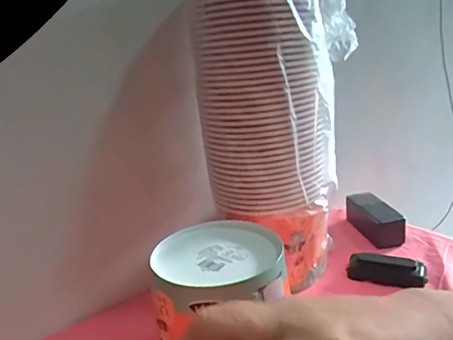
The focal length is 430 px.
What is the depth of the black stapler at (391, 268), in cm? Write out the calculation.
Endpoints: (347, 267), (427, 278)
Real size ≈ 11.5 cm
Size in the image = √((427 - 347)² + (278 - 267)²) = 81 px
Distance from the camera = focal length × real size / size in the image = 430 × 11.5 / 81 = 61.0 cm
